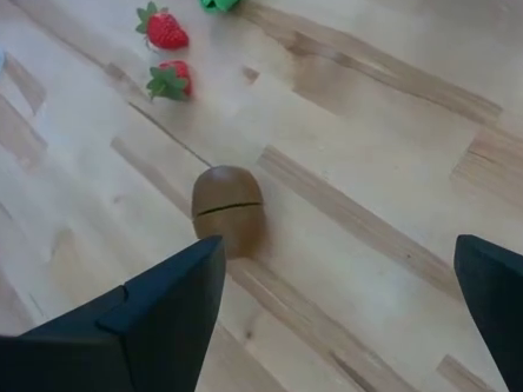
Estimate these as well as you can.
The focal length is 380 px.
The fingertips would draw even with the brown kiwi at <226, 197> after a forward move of 13.8 centimeters.
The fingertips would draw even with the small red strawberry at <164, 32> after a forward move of 26.4 centimeters.
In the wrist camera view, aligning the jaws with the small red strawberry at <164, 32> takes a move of 14.4 centimeters to the left and 6.4 centimeters up.
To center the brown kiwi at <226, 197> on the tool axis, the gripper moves 6.9 centimeters to the left and 4.1 centimeters down.
